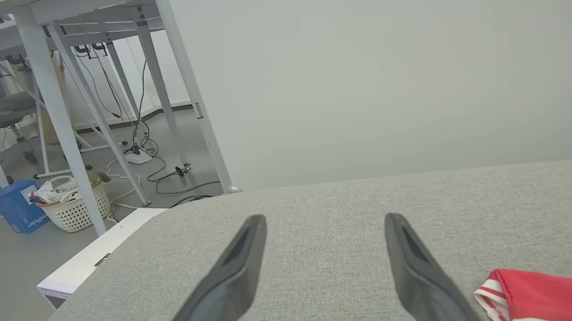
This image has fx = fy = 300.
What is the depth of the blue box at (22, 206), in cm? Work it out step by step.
Real span ≈ 21.9 cm
Opposite edges: (9, 184), (36, 228)
Apparent span = √((36 − 9)² + (228 − 184)²) = 52 px
Depth = focal length × real span / apparent span = 300 × 21.9 / 52 = 126.3 cm
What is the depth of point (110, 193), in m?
1.477
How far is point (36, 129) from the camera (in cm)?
209.6
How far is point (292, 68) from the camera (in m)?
0.581
